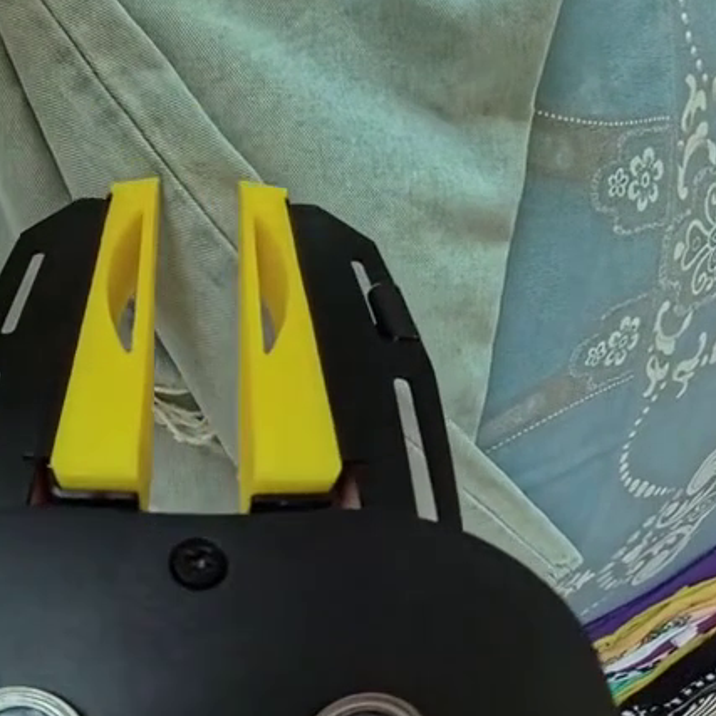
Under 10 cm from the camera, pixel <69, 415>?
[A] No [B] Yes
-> B
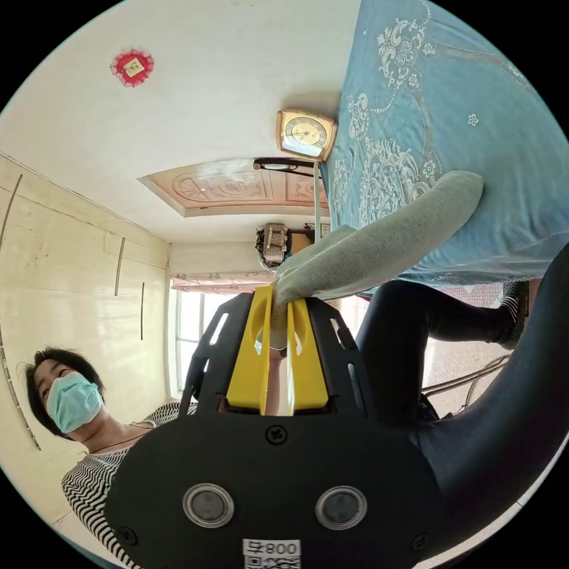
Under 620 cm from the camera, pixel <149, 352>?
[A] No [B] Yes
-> B
